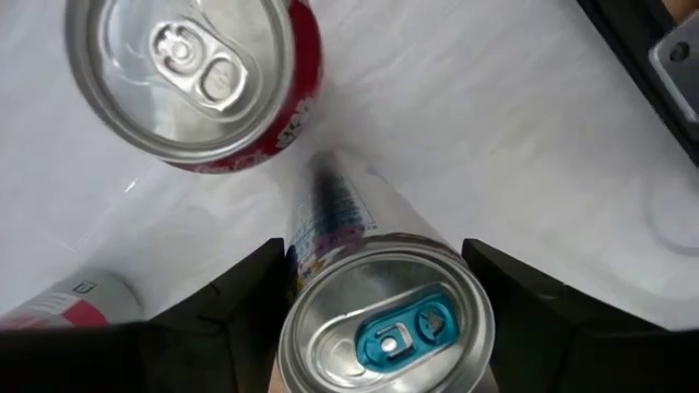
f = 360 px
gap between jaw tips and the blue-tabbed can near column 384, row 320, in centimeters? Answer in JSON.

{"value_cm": 3.0}

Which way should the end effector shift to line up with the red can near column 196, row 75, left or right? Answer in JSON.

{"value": "left"}

